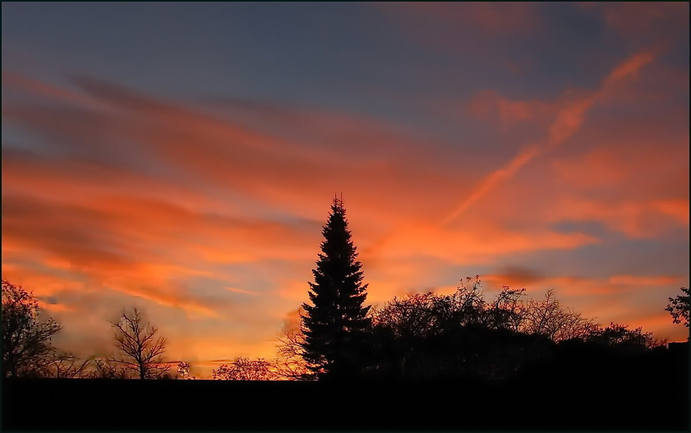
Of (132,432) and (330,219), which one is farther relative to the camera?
(330,219)

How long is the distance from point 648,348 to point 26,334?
46.2 meters

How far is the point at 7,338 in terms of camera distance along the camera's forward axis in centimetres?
4441

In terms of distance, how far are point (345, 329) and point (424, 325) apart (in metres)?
13.5

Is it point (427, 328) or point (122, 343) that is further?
point (122, 343)

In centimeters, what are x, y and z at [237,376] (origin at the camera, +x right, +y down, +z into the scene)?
(-1116, 1660, 6856)

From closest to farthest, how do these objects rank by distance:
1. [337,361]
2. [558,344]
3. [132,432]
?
[132,432] → [558,344] → [337,361]

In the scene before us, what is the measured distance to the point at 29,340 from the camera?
4581 cm

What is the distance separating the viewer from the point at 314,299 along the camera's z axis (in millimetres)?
62812

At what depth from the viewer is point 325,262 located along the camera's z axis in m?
64.2

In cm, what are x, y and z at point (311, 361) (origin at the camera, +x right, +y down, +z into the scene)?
(-307, 1330, 6056)

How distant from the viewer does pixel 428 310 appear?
49.1 meters

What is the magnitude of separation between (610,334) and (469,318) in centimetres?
1659

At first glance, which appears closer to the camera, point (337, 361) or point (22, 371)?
point (22, 371)

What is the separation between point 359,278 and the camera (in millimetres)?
63844

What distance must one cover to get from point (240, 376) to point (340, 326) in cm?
1410

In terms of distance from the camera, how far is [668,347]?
3669 cm

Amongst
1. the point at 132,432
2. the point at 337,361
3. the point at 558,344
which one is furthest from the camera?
the point at 337,361

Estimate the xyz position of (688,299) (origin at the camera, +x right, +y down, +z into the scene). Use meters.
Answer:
(30.25, 7.31, 58.53)

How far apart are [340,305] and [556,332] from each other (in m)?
20.0

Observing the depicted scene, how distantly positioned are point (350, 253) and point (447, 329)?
19941mm

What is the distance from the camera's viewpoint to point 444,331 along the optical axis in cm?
4706

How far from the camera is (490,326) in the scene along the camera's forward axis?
45719 millimetres
